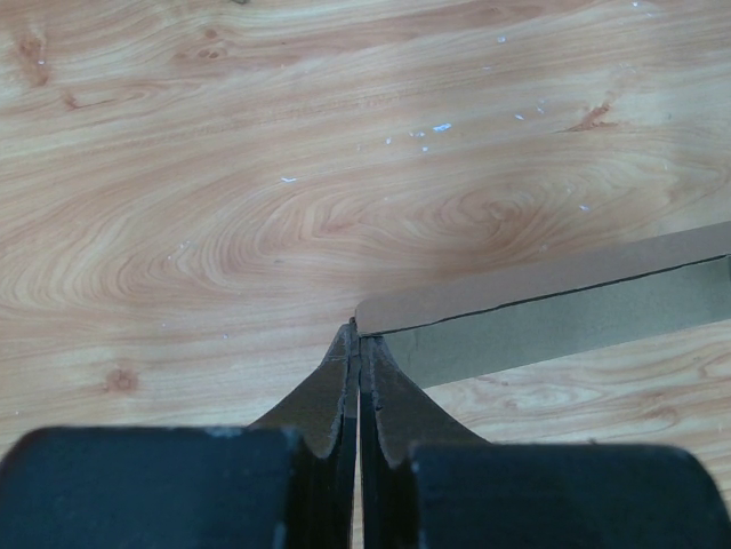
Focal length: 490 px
[request] When you look at this photo, can you tell me which of the two, the point at <575, 340> or the point at <5, 275>, is positioned farther away from the camera that took it?
[reply] The point at <5, 275>
[request] Would you say the point at <193, 64> sits under 40 cm away from the camera? Reply YES or NO.
[reply] YES
[request] Would you say the point at <215, 145> sits under 12 cm away from the camera? Reply YES or NO.
[reply] NO
